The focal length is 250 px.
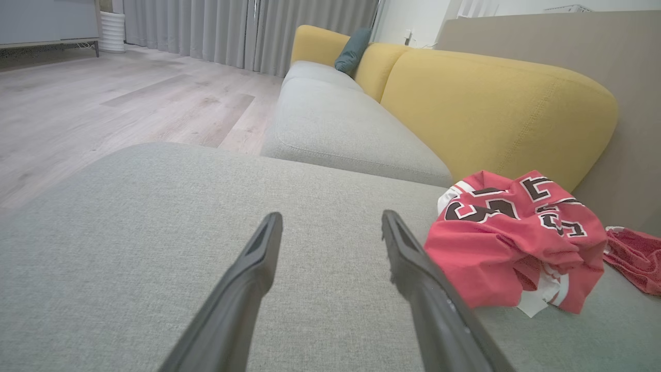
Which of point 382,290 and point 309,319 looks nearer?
point 309,319

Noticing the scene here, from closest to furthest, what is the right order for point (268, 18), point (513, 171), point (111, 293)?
point (111, 293)
point (513, 171)
point (268, 18)

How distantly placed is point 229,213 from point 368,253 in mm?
168

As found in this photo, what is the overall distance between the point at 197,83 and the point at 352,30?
2201 millimetres

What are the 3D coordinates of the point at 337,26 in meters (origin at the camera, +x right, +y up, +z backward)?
(0.096, 2.252, -3.266)

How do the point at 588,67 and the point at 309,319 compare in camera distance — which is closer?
the point at 309,319

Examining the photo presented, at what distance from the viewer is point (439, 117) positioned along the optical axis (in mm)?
950

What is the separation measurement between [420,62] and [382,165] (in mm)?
823

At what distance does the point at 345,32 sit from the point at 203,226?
3.786m

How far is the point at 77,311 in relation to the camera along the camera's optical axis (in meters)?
0.175

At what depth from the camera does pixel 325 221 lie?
0.320 metres

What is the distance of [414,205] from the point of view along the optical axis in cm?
41.0

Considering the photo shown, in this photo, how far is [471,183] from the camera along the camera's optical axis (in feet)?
1.052

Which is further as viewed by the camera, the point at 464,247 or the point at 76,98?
the point at 76,98

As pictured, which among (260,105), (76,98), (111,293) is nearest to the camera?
(111,293)

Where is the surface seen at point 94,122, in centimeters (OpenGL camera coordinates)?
(-114.9, 36.6, -117.2)

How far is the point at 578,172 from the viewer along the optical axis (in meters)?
0.676

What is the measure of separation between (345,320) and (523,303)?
0.699 ft

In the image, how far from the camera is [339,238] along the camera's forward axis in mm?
298

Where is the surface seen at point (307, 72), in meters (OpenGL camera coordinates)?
(-0.162, 0.879, -1.753)

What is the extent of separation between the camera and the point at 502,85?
2.278 feet

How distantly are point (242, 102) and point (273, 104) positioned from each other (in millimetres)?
285

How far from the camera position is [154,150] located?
40.4cm
